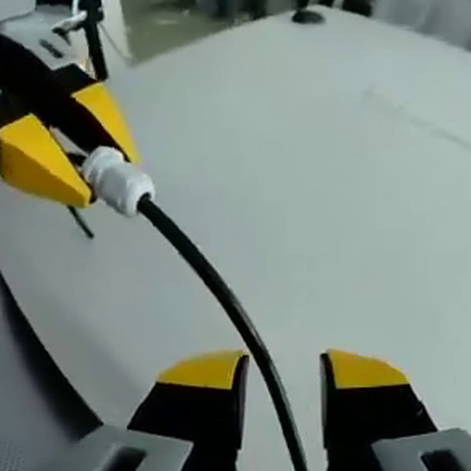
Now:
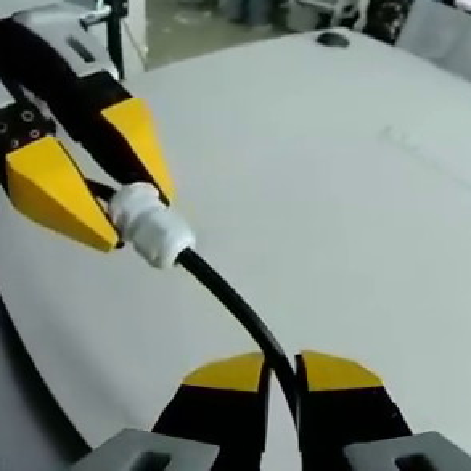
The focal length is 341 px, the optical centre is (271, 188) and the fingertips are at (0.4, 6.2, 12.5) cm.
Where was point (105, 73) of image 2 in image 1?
[73, 65]
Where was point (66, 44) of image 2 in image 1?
[39, 45]
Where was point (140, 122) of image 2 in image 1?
[106, 101]
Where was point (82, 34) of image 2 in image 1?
[53, 37]
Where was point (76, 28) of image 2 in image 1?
[47, 32]
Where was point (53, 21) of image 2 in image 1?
[26, 28]
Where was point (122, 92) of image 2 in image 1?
[89, 78]
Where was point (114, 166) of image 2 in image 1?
[86, 141]
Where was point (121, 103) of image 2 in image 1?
[89, 87]
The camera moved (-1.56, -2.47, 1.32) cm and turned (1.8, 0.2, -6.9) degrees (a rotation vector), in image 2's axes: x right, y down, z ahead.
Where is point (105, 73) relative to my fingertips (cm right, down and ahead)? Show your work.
Match in image 1: (73, 65)
Lens distortion: too large to triangulate
Estimated depth ≈ 13.7 cm
Right of the camera ≈ -7.6 cm
Down from the camera ≈ -5.3 cm
From the fingertips = (right, down, depth) - fingertips = (-7.6, -5.3, 13.7) - (0.4, 6.2, 12.5) = (-8.0, -11.5, 1.2) cm
Would closing now pinch that exact spot? no
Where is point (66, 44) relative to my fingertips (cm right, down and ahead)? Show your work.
Match in image 1: (39, 45)
Lens distortion: too large to triangulate
Estimated depth ≈ 13.1 cm
Right of the camera ≈ -9.8 cm
Down from the camera ≈ -6.9 cm
From the fingertips = (right, down, depth) - fingertips = (-9.8, -6.9, 13.1) - (0.4, 6.2, 12.5) = (-10.2, -13.1, 0.6) cm
Would closing now pinch that exact spot? no
